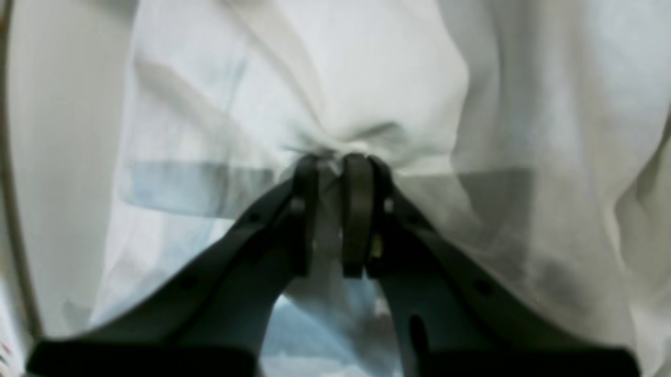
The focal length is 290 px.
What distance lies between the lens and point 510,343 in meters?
0.05

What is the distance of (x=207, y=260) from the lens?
0.07m

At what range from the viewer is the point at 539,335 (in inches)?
2.01

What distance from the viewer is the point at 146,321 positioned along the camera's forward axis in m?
0.05

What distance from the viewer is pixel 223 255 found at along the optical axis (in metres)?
0.07

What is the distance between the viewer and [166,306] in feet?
0.18

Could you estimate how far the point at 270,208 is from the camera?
0.288 feet
